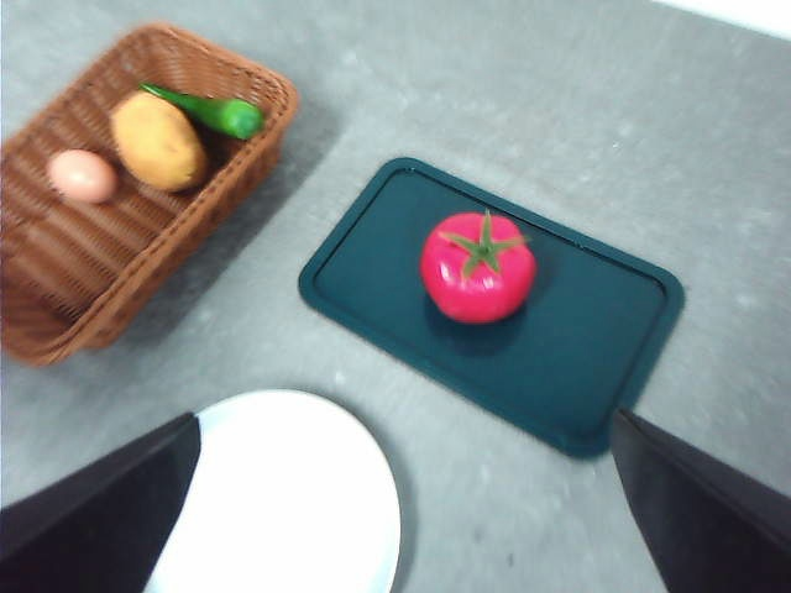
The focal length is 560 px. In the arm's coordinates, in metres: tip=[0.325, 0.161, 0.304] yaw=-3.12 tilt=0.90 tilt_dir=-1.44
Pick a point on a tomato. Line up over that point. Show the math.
Tomato: at (478, 267)
Spot straight below the gripper: (461, 552)
Gap right in the image: about 0.023 m
Gap up in the image: about 0.165 m
Image right, in the arm's axes = (cos(yaw), sin(yaw)) = (cos(-3.12), sin(-3.12)) = (-1.000, -0.022)
Image up, in the arm's axes = (-sin(yaw), cos(yaw)) = (0.022, -1.000)
Move = gap right * image right + gap up * image up = 0.023 * (-1.000, -0.022) + 0.165 * (0.022, -1.000) = (-0.019, -0.166) m
New position = tip + move = (0.325, 0.161) + (-0.019, -0.166) = (0.306, -0.005) m
Distance to move = sqrt((-0.019)^2 + (-0.166)^2) = 0.167 m
Already lined up (within 0.02 m)? 0.167 >= 0.02, so no
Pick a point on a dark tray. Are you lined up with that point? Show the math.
Dark tray: at (606, 335)
Spot straight below the gripper: (461, 552)
Gap right in the image: about 0.112 m
Gap up in the image: about 0.143 m
Image right, in the arm's axes = (cos(yaw), sin(yaw)) = (cos(-3.12), sin(-3.12)) = (-1.000, -0.022)
Image up, in the arm's axes = (-sin(yaw), cos(yaw)) = (0.022, -1.000)
Move = gap right * image right + gap up * image up = 0.112 * (-1.000, -0.022) + 0.143 * (0.022, -1.000) = (-0.109, -0.145) m
New position = tip + move = (0.325, 0.161) + (-0.109, -0.145) = (0.216, 0.016) m
Distance to move = sqrt((-0.109)^2 + (-0.145)^2) = 0.181 m
Lined up (within 0.02 m)? 0.181 >= 0.02, so no
